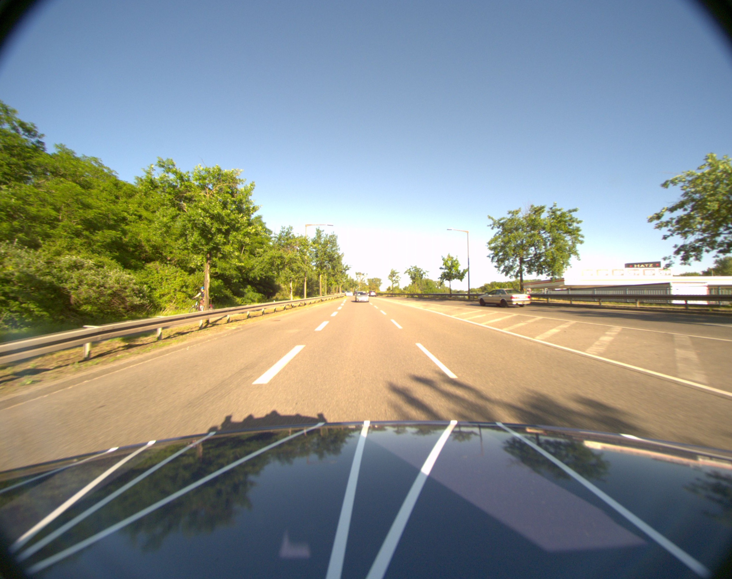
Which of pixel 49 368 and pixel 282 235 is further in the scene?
pixel 282 235

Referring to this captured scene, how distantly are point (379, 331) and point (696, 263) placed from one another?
16835mm

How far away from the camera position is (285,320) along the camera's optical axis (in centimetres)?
1495

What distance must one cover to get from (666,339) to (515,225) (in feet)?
62.6

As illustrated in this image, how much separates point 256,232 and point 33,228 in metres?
9.30

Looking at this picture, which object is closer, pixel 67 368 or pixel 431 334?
pixel 67 368

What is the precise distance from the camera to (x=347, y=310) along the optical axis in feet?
68.1

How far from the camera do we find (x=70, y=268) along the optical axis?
10.3m

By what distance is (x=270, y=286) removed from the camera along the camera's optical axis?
126 ft

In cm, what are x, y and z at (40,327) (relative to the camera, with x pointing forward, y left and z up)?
(946, 1204, -128)

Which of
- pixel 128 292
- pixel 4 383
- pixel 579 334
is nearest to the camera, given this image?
pixel 4 383

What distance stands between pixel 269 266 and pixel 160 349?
19.0 m

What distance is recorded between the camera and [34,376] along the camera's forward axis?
5.15m

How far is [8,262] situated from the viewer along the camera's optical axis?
9.20 metres

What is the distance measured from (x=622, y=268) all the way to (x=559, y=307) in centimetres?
2005

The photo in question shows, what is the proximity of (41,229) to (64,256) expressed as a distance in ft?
6.58

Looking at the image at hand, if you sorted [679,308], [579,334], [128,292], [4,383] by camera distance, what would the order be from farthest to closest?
[679,308], [128,292], [579,334], [4,383]

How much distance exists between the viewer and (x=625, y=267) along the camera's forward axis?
1171 inches

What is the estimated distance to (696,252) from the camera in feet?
42.1

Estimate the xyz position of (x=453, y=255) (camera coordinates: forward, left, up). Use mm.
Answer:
(36277, -12098, 5192)

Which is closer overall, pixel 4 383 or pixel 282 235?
pixel 4 383

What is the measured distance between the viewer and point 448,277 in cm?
3777

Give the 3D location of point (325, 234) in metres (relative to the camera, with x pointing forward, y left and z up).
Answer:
(34.59, 5.67, 7.72)
